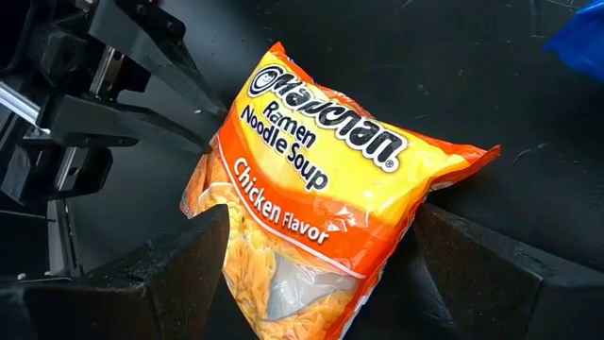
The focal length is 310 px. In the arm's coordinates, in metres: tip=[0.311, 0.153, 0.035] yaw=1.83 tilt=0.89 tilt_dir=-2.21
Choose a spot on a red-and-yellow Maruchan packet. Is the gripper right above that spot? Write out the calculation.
Red-and-yellow Maruchan packet: at (322, 175)
Going straight down, the gripper lands at: (340, 225)
Offset right in the image ≈ -0.007 m
Offset up in the image ≈ 0.020 m
Image right, in the arm's axes = (cos(yaw), sin(yaw)) = (cos(1.83), sin(1.83)) = (-0.256, 0.967)
Image up, in the arm's axes = (-sin(yaw), cos(yaw)) = (-0.967, -0.256)
Move = offset right * image right + offset up * image up = -0.007 * (-0.256, 0.967) + 0.020 * (-0.967, -0.256) = (-0.018, -0.012) m
New position = tip + move = (0.311, 0.153) + (-0.018, -0.012) = (0.293, 0.141) m
Distance to move = sqrt((-0.018)^2 + (-0.012)^2) = 0.022 m
Lined up (within 0.02 m)? 0.022 >= 0.02, so no
